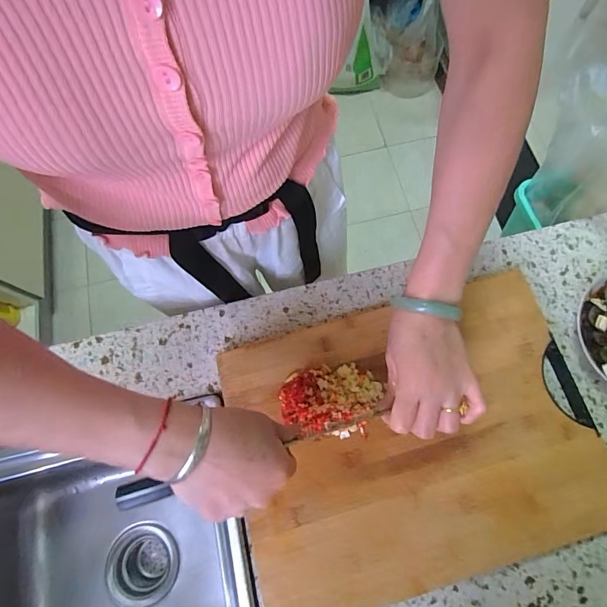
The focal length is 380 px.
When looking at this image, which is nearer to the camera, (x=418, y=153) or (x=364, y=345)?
(x=364, y=345)

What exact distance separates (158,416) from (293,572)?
0.257 metres

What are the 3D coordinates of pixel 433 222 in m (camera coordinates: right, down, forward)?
(0.118, -0.073, 0.335)

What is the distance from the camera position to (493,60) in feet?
0.892

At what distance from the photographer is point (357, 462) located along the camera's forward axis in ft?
1.384

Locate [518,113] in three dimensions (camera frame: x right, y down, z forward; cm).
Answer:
(17.0, -15.0, 28.8)

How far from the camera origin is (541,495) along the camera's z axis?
1.304 feet

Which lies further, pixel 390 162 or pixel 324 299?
pixel 390 162

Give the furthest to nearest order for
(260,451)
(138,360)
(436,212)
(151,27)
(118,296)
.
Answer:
(118,296) → (138,360) → (436,212) → (260,451) → (151,27)

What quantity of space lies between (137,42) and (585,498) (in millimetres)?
537

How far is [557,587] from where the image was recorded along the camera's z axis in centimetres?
39.5

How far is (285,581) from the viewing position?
0.395 meters

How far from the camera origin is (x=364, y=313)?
490 mm

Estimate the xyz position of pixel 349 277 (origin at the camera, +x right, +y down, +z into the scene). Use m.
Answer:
(0.064, -0.037, 0.510)

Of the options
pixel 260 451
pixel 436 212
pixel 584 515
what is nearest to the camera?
pixel 260 451

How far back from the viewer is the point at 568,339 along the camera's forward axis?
463 mm

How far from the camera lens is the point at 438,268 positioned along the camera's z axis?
0.334 meters

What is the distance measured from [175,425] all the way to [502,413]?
0.354 meters

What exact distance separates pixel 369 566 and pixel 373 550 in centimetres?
1.5

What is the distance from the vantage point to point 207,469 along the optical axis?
27.9cm

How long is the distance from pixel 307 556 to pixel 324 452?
101mm

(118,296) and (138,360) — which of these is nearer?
(138,360)

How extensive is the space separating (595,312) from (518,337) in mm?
101
